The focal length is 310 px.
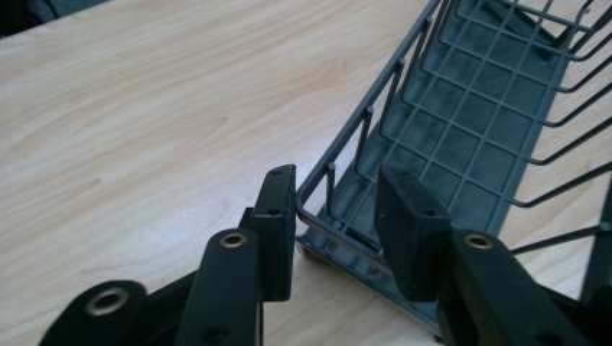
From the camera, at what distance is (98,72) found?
10.19 inches

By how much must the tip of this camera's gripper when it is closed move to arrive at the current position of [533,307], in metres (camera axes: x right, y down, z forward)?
(0.028, 0.015, -0.062)

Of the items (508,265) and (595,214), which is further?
(595,214)

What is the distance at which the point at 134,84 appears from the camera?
0.25m

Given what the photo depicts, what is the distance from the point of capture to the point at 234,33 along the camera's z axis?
0.898 ft

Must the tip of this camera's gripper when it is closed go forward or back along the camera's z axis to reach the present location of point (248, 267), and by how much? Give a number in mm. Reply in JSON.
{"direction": "back", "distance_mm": 51}

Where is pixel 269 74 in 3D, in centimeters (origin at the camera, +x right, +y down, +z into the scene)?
(-3.0, -8.1, 25.6)

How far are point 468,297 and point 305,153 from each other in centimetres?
17.2

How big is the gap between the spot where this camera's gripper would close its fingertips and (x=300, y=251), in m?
0.09

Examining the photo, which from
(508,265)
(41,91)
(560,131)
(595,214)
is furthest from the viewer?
(41,91)

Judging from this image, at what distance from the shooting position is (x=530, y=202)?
196mm

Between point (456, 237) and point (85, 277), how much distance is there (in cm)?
21.8

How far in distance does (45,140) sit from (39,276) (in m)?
0.10

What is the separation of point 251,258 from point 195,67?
0.776 feet

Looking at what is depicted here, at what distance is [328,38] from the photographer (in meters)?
0.27

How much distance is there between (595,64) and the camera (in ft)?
0.84

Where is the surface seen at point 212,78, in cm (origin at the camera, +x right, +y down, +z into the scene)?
(-7.6, -7.7, 25.5)

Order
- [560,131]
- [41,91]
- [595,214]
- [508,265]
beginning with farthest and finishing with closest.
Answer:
1. [41,91]
2. [560,131]
3. [595,214]
4. [508,265]

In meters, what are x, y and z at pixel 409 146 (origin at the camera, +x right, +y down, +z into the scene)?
(0.068, -0.018, 0.208)

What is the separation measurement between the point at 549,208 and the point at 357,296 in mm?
143

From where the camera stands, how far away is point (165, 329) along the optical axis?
0.06 m

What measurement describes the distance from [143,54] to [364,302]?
26.2 centimetres

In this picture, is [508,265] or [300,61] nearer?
[508,265]

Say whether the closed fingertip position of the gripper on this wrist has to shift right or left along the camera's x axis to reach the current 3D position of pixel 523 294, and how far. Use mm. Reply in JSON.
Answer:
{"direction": "right", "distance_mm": 29}

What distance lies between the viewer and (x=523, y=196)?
212mm

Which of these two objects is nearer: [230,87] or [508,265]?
[508,265]

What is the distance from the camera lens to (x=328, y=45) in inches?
10.49
